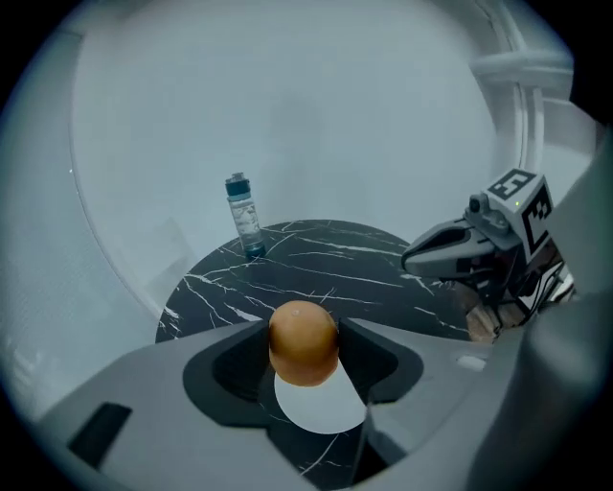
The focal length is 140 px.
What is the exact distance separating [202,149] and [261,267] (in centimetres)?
66.0

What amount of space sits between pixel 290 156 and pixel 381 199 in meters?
0.533

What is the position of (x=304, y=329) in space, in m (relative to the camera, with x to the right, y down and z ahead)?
(-0.002, 0.064, 0.103)

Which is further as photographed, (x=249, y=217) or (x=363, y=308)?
(x=249, y=217)

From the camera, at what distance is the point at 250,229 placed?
17.21 inches

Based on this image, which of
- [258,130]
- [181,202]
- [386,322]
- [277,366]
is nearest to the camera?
[277,366]

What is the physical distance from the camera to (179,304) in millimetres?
298

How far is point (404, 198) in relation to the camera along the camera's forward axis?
0.718 m

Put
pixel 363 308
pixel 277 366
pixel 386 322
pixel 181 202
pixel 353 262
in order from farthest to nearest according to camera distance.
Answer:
pixel 181 202
pixel 353 262
pixel 363 308
pixel 386 322
pixel 277 366

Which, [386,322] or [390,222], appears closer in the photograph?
[386,322]

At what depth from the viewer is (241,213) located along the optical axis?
0.405 metres

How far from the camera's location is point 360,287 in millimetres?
324

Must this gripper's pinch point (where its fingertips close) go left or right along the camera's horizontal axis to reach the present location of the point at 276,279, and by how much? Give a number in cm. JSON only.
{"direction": "left", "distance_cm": 8.7}

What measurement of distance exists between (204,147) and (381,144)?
881 millimetres

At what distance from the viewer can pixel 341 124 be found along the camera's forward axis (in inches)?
21.91

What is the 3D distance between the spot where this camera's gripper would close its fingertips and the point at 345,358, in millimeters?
43

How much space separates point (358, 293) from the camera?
30.8 cm

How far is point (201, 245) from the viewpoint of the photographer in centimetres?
78.1

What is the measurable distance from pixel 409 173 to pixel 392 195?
6.57 inches

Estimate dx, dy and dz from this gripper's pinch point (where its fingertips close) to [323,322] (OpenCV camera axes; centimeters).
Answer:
(0.6, 0.9, -0.1)

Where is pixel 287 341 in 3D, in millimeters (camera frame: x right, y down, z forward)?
(-14, 73, 99)

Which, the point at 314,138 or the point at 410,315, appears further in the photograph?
the point at 314,138

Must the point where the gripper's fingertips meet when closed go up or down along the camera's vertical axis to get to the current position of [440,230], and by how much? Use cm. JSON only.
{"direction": "up", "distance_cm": 7.4}

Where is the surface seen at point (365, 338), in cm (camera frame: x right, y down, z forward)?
(3.5, 5.4, 7.3)

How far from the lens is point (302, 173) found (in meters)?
0.660

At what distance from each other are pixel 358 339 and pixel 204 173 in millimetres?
864

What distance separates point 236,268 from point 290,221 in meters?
0.410
